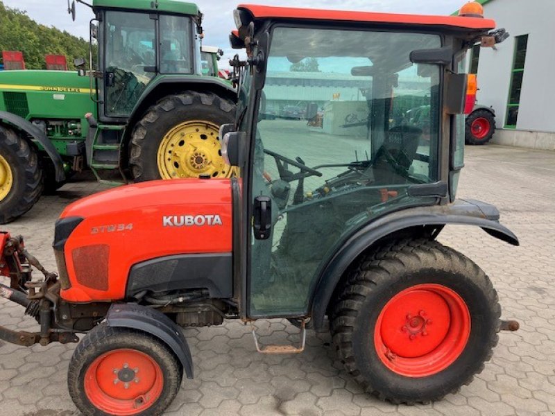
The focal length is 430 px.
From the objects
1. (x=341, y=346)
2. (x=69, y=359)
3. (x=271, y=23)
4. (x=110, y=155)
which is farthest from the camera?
(x=110, y=155)

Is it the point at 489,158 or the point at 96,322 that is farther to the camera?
the point at 489,158

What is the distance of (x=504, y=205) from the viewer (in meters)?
6.53

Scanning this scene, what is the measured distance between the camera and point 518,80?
14039 millimetres

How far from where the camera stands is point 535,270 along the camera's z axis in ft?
13.5

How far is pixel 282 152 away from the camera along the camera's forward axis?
209cm

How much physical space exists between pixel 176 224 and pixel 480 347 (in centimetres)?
169

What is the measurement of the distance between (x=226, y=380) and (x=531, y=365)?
187cm

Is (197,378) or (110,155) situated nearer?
(197,378)

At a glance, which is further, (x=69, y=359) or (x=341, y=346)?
(x=69, y=359)

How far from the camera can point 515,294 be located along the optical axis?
3605mm

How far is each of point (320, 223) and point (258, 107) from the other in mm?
652

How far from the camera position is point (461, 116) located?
2.10 meters

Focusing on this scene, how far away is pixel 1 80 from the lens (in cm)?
553

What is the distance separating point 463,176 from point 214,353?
7610mm

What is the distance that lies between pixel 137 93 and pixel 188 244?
12.8 feet

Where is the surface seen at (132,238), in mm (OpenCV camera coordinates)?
(-718, 149, 2137)

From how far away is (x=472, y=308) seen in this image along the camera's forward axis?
2.23 metres

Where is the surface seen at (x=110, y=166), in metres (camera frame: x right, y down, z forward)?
(-2.00, -0.50, 5.17)

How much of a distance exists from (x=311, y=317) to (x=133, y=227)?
1.01 metres

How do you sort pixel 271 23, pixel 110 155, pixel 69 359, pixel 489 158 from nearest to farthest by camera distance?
pixel 271 23 < pixel 69 359 < pixel 110 155 < pixel 489 158

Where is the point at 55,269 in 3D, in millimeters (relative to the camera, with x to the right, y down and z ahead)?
(-1954, 541, 3812)

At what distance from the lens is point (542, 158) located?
11.3m
